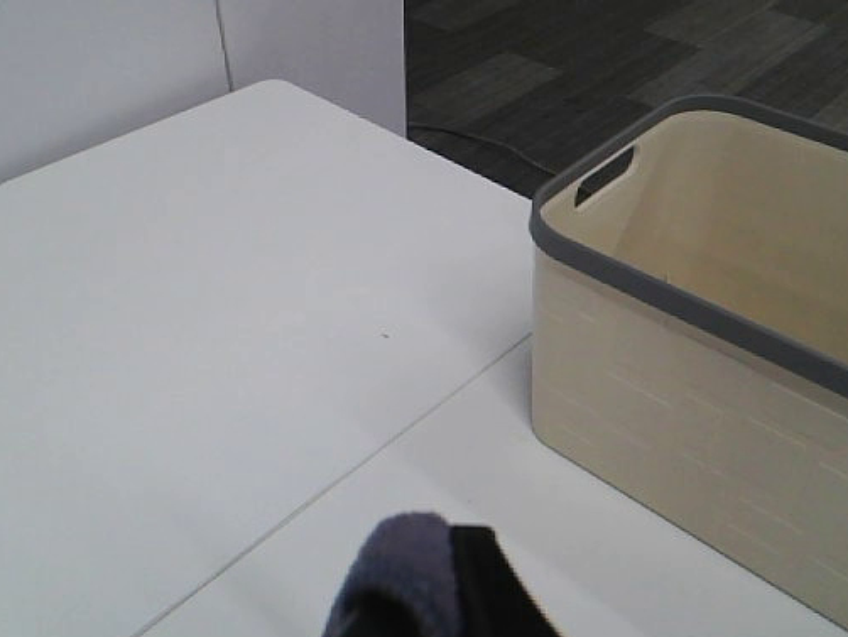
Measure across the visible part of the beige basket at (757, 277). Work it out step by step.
Real size ≈ 35.3 cm
Opposite edges: (756, 105), (756, 571)
Size in the image = 571 − 105 = 466 px
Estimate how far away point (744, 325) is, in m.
0.465
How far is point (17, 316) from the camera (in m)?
0.791
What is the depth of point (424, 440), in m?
0.677
